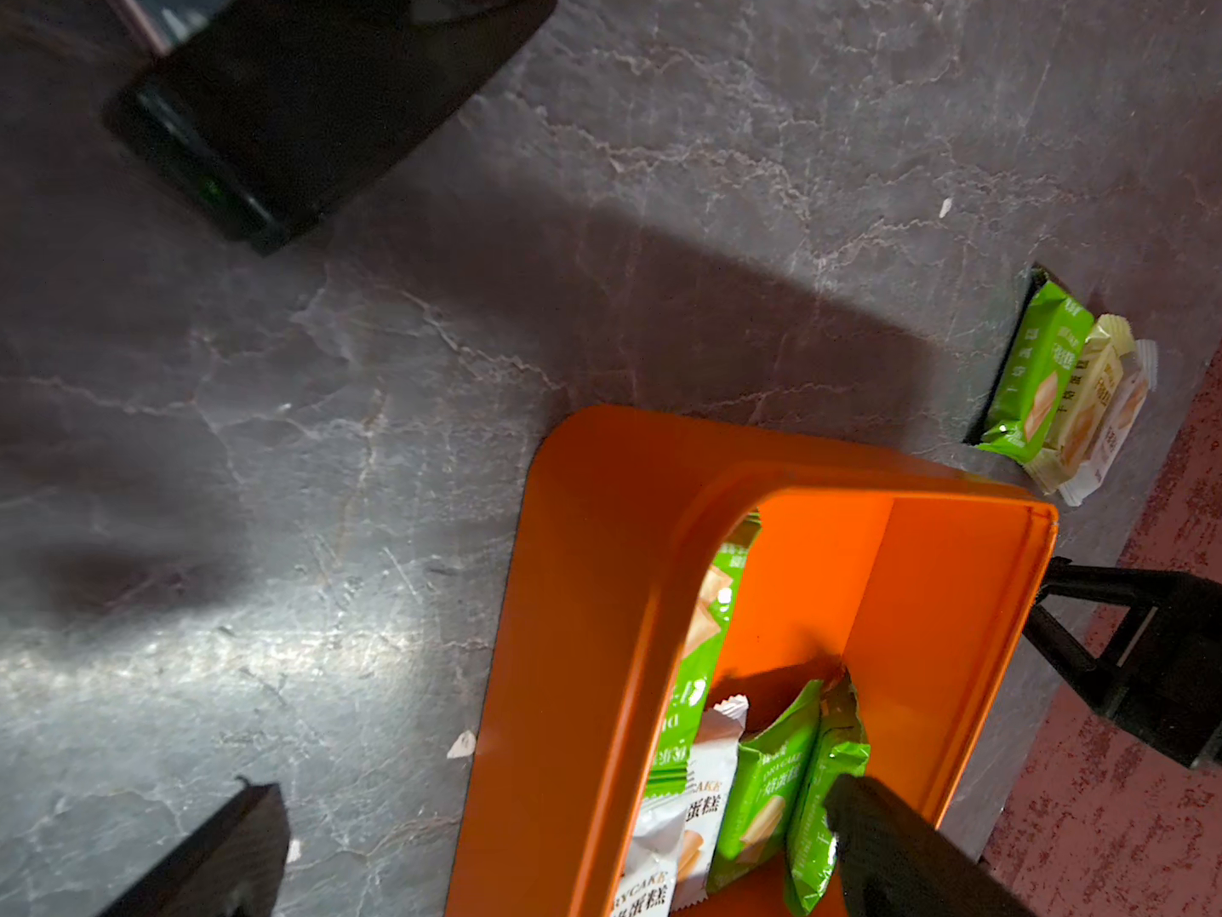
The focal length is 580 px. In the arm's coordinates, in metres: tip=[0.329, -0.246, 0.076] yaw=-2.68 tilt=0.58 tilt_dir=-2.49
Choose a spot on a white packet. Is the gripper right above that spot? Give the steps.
White packet: pixel (710, 776)
Going straight down, the gripper lands at: (425, 617)
Offset right in the picture ≈ 0.093 m
Offset up in the picture ≈ -0.087 m
Picture right, in the arm's axes = (cos(yaw), sin(yaw)) = (cos(-2.68), sin(-2.68)) = (-0.895, -0.445)
Picture up, in the arm's axes = (-sin(yaw), cos(yaw)) = (0.445, -0.895)
Move = offset right * picture right + offset up * picture up = 0.093 * (-0.895, -0.445) + (-0.087) * (0.445, -0.895) = (-0.122, 0.036) m
New position = tip + move = (0.329, -0.246) + (-0.122, 0.036) = (0.207, -0.210) m
Distance to move = sqrt((-0.122)^2 + 0.036^2) = 0.127 m
Lined up (within 0.02 m)? 0.127 >= 0.02, so no
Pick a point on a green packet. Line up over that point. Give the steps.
Green packet: pixel (841, 752)
Going straight down, the gripper lands at: (425, 617)
Offset right in the picture ≈ 0.147 m
Offset up in the picture ≈ -0.091 m
Picture right, in the arm's axes = (cos(yaw), sin(yaw)) = (cos(-2.68), sin(-2.68)) = (-0.895, -0.445)
Picture up, in the arm's axes = (-sin(yaw), cos(yaw)) = (0.445, -0.895)
Move = offset right * picture right + offset up * picture up = 0.147 * (-0.895, -0.445) + (-0.091) * (0.445, -0.895) = (-0.172, 0.016) m
New position = tip + move = (0.329, -0.246) + (-0.172, 0.016) = (0.157, -0.230) m
Distance to move = sqrt((-0.172)^2 + 0.016^2) = 0.173 m
Lined up before the move (within 0.02 m)? 0.173 >= 0.02, so no
